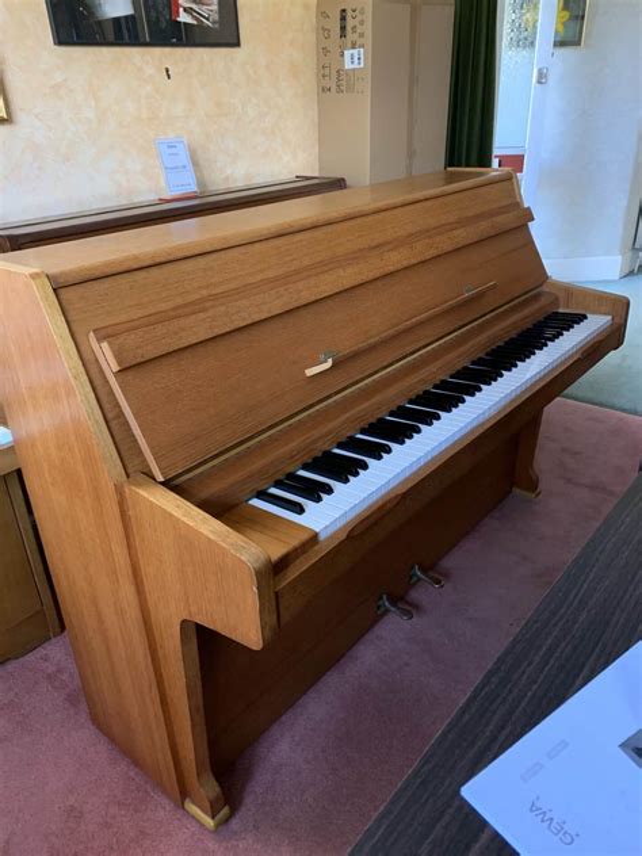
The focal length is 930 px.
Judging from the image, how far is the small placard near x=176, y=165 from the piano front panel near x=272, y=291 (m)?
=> They're about 1.31m apart.
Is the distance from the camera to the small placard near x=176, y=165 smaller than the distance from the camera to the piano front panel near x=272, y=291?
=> no
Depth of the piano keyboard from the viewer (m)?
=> Approximately 2.08m.
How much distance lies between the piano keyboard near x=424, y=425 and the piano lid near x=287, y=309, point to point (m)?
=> 0.41m or so.
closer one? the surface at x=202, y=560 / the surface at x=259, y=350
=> The surface at x=202, y=560, by the look of it.
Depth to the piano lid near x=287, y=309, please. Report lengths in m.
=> About 1.96m from the camera.
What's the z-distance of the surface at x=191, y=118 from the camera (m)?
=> 3.15m from the camera.
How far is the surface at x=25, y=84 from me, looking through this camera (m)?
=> It's 2.67m away.
